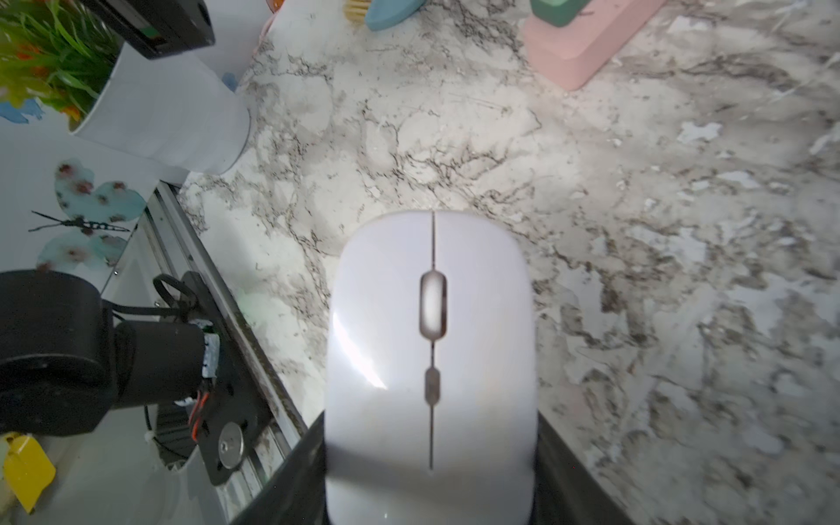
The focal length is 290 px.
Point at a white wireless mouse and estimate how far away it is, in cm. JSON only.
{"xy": [430, 414], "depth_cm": 6.9}
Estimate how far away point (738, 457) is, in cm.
11.5
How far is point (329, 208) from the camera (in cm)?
25.6
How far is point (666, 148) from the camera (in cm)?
14.8
